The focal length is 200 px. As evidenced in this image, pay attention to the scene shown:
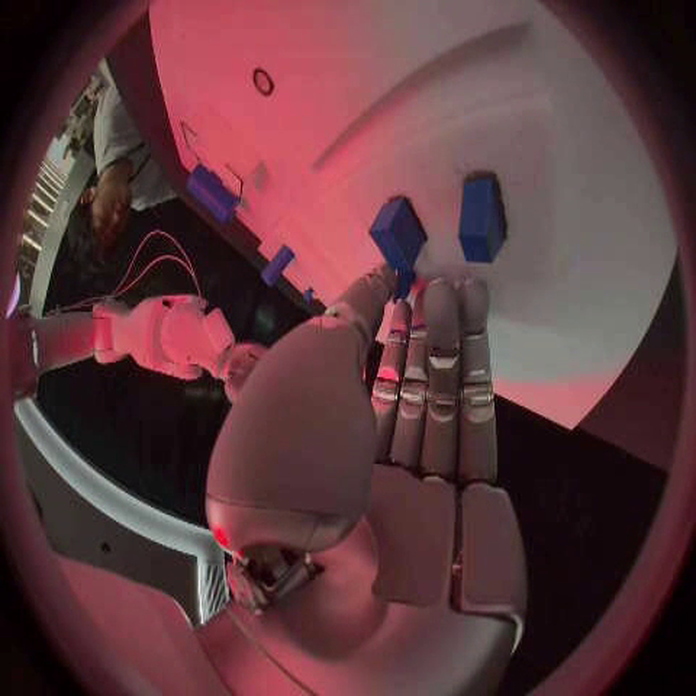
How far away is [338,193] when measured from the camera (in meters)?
0.095

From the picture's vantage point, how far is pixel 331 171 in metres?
0.083

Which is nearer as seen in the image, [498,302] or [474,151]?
[474,151]

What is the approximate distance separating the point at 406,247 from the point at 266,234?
21.2 cm

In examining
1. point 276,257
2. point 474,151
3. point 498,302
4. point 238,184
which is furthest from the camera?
point 276,257

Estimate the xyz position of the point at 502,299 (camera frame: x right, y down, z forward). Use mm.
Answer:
(74, -19, 78)

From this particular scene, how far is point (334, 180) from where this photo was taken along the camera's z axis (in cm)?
8.8

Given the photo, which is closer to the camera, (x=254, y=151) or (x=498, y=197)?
(x=498, y=197)

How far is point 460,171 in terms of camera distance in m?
0.047

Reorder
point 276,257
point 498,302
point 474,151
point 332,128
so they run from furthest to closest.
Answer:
point 276,257, point 498,302, point 332,128, point 474,151

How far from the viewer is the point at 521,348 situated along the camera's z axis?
0.097 m

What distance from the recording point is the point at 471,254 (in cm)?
5.0

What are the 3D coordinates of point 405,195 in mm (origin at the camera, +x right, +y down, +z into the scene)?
(23, -50, 70)

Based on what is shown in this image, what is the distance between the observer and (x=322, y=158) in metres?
0.078

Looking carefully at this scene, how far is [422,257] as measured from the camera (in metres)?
0.093

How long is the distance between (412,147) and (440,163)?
0.010 meters

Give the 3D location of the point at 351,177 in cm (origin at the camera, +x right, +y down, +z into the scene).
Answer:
(0.1, -6.4, 8.0)

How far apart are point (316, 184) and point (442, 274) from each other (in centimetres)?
8.1

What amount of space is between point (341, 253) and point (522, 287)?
12.5cm

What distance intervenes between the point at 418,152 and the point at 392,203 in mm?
23

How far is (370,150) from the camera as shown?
0.062 meters
